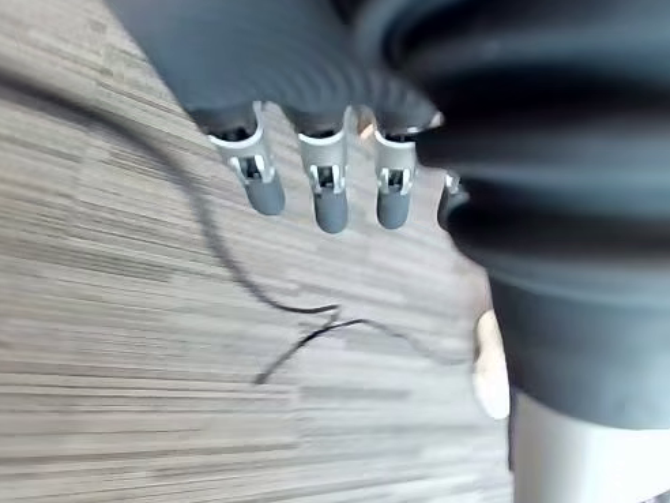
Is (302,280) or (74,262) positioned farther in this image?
(302,280)

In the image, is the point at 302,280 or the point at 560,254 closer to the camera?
the point at 560,254

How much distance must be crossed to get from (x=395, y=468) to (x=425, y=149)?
781mm

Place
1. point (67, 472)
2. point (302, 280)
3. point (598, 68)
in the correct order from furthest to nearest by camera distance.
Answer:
1. point (302, 280)
2. point (67, 472)
3. point (598, 68)

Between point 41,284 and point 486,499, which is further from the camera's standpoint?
point 486,499

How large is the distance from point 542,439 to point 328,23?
3.61 inches

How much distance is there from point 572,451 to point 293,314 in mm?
651

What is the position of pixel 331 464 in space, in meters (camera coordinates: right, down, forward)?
(-0.005, 0.351, 0.656)

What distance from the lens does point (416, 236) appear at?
0.991 metres

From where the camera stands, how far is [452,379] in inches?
34.96

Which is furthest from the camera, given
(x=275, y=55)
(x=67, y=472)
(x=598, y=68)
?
(x=67, y=472)

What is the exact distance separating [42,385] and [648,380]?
59.7 centimetres

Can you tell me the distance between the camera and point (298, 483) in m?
0.615

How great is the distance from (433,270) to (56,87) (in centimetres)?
77.5

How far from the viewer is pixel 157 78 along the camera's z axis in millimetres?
737

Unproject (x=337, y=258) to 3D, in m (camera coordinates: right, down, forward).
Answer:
(0.006, 0.016, 0.818)

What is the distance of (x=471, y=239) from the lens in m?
0.070

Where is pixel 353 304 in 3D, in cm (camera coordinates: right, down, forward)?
(3.8, 10.7, 80.0)

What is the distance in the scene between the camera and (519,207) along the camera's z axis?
0.208 ft

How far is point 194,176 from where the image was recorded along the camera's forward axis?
706 millimetres

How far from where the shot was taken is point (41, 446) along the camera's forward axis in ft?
1.560

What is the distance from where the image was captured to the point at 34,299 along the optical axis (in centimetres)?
52.6

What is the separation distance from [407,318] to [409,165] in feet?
2.550
